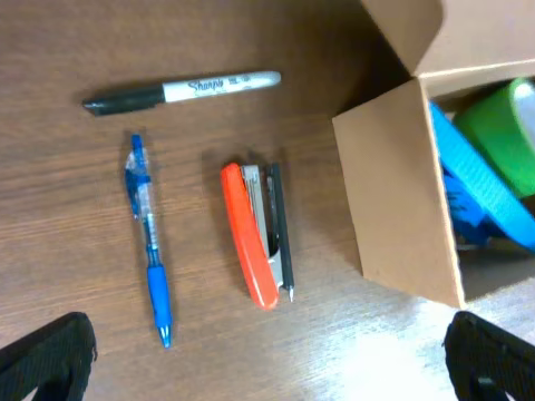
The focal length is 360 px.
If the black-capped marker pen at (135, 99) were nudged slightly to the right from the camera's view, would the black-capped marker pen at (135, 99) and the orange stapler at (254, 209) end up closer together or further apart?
closer together
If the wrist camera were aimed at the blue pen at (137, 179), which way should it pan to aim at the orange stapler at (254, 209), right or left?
right
